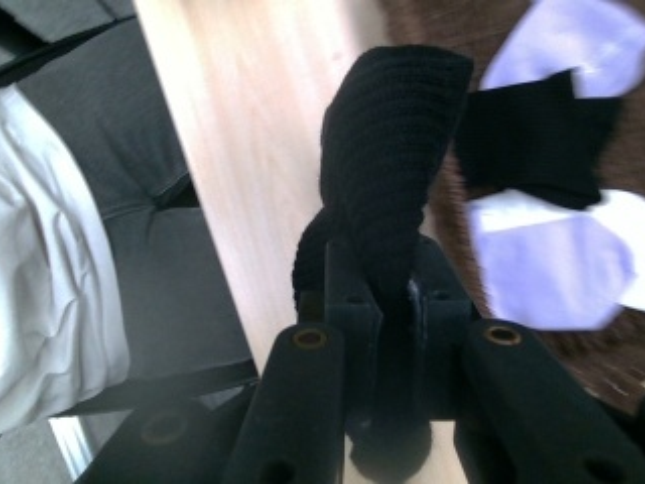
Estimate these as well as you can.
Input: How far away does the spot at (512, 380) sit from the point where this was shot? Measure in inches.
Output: 2.3 inches.
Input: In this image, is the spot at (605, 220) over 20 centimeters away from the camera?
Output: Yep.
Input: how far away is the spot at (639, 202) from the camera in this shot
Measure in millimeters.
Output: 317 millimeters.
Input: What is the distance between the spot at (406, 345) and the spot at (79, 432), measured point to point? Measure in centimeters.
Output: 142.8 centimeters.
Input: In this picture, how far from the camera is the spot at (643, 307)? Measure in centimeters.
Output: 32.2 centimeters.
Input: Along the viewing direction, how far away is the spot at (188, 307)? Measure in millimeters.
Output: 477 millimeters.
